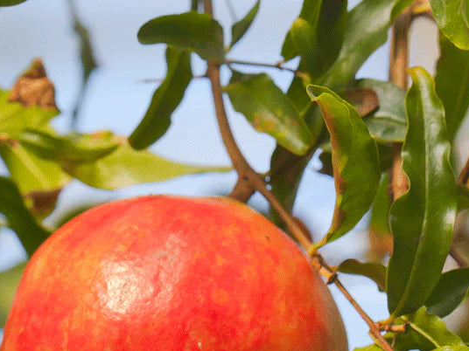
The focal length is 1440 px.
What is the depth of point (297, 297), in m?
0.354
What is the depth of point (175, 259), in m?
0.347
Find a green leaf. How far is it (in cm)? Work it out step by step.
Location: (421, 201)
Endpoints: (414, 307), (428, 73)
Span in pixels = √((428 - 414)² + (307 - 73)²) = 234 px
Real span ≈ 5.7 cm
Distance from the camera = focal length × real span / span in pixels = 1440 × 5.7 / 234 = 35.1 cm
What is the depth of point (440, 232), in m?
0.350
